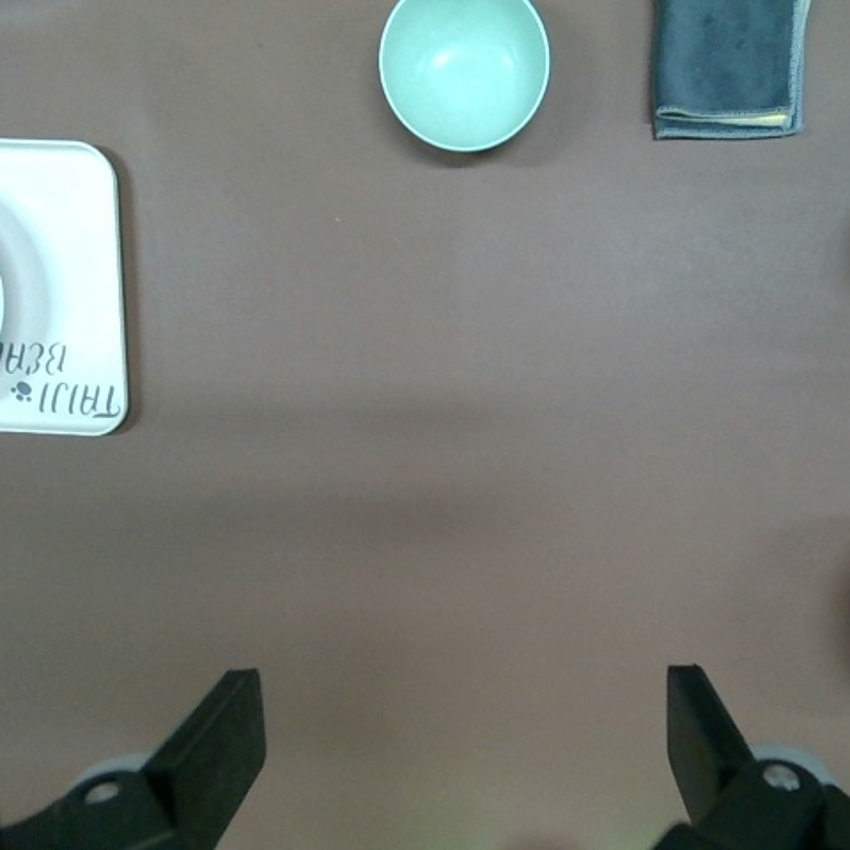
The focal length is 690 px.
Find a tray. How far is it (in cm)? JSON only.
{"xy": [41, 199], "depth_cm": 61.8}
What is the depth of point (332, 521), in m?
0.657
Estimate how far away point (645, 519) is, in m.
0.639
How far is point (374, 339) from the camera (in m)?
0.625
